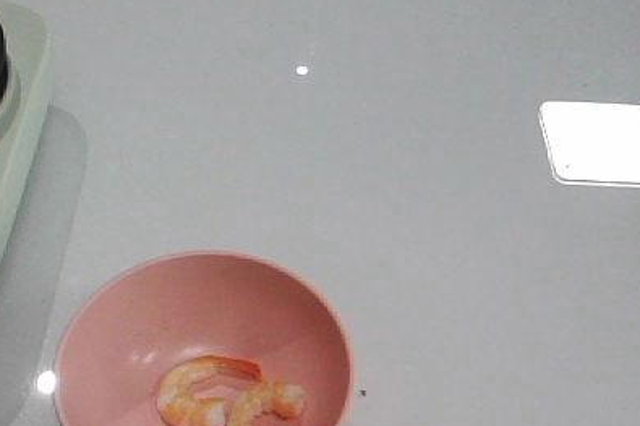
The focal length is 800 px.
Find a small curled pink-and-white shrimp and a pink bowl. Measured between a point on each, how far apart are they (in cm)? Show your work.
Small curled pink-and-white shrimp: pixel (185, 410), depth ≈ 39.6 cm
Pink bowl: pixel (177, 308), depth ≈ 40.4 cm
Offset in the image plane ≈ 5.1 cm
Depth offset = 40.4 - 39.6 = 0.8 cm
Distance = sqrt(offset in the image plane^2 + depth offset^2) = sqrt(5.1^2 + 0.8^2) = 5.2 cm
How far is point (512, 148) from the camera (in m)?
0.531
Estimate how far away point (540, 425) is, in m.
0.411
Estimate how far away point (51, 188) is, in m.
0.499
